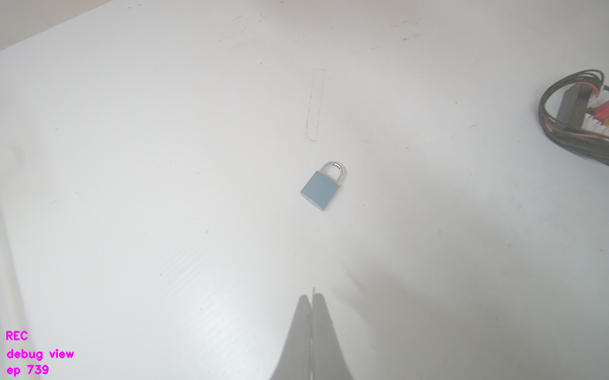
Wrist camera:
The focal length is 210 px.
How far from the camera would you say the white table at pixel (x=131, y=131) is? Somewhere near 0.216 m.
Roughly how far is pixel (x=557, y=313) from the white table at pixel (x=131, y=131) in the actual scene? Looks like 0.392 m.
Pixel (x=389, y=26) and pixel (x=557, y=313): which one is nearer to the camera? Going with pixel (x=557, y=313).
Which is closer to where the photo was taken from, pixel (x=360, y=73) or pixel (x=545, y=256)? Pixel (x=545, y=256) is the nearer one.
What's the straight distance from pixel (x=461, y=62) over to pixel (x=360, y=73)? Somewhere around 0.116 m.
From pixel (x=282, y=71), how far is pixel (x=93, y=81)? I get 0.215 m.
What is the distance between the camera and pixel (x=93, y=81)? Pixel (x=93, y=81) sits about 0.241 m away.
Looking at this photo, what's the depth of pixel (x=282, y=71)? Maybe 0.241 m.
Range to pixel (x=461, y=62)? Depth: 0.241 m.
